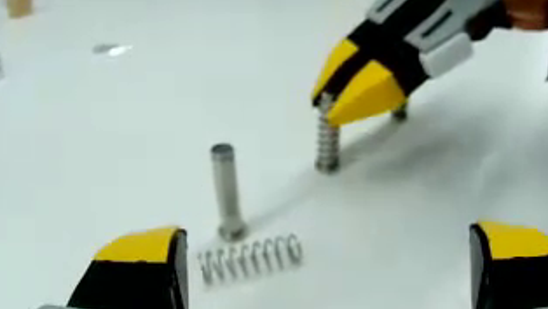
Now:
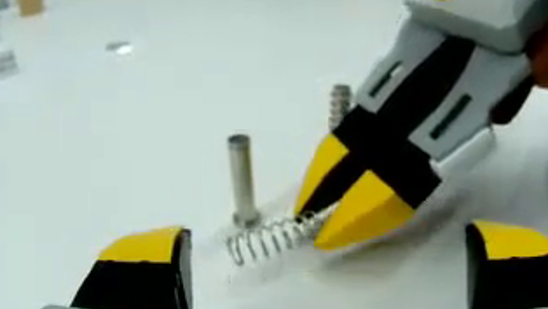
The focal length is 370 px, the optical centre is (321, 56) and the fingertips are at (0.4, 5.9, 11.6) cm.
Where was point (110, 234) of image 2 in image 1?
[106, 236]
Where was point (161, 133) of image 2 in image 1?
[147, 139]
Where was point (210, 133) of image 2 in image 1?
[196, 140]
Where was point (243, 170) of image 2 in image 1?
[227, 180]
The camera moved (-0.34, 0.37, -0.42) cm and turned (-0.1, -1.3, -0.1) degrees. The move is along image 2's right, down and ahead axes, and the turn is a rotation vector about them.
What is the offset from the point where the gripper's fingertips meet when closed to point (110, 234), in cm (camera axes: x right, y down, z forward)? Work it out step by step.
Same point in image 1: (106, 236)
Lens distortion: too large to triangulate
Depth by eye ≈ 17.0 cm
Right of the camera ≈ -12.1 cm
Down from the camera ≈ 10.3 cm
Offset = (right, down, depth) - fingertips = (-12.1, 10.3, 17.0) - (0.4, 5.9, 11.6) = (-12.5, 4.4, 5.4) cm
If I closed now, would that point be between the fingertips? no
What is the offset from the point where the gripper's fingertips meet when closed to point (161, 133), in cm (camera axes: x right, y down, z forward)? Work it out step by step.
Same point in image 1: (147, 139)
Lens distortion: too large to triangulate
Depth by eye ≈ 27.8 cm
Right of the camera ≈ -13.1 cm
Down from the camera ≈ 6.3 cm
Offset = (right, down, depth) - fingertips = (-13.1, 6.3, 27.8) - (0.4, 5.9, 11.6) = (-13.5, 0.4, 16.2) cm
If I closed now, would that point be between the fingertips? no
